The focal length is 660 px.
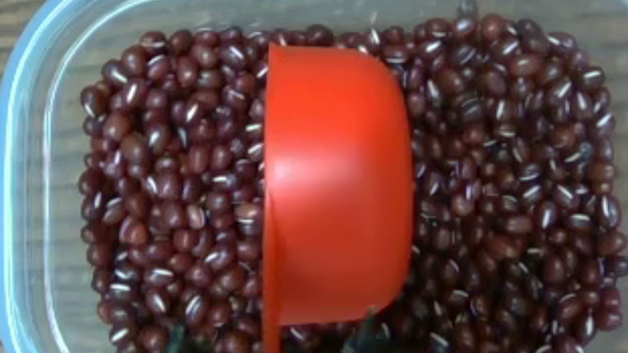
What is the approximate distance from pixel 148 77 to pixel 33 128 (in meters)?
0.032

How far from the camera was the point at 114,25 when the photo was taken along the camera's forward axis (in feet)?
0.491

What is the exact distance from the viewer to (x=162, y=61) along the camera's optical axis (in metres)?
0.163

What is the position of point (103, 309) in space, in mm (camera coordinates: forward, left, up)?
(162, 52, -33)

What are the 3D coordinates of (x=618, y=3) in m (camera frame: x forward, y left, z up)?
(0.145, -0.067, 0.038)

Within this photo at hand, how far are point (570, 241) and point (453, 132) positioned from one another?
41mm

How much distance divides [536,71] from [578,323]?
0.208ft

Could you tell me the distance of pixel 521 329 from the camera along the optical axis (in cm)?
17.1

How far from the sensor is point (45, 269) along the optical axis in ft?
0.470

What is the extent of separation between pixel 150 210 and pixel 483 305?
8.9cm

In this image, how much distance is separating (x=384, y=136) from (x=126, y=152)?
0.215 ft

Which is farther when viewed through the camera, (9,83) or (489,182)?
(489,182)

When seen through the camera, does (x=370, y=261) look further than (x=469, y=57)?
No

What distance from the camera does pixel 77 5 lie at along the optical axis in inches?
5.48

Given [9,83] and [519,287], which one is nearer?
[9,83]

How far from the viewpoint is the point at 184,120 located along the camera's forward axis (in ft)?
0.545

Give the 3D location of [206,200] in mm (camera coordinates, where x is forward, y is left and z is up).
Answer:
(168, 28, -6)

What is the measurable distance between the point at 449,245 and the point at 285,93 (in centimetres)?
6.9

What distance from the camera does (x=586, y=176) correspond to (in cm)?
17.2

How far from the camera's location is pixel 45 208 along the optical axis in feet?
0.475

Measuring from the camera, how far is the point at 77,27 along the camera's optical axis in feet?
0.468
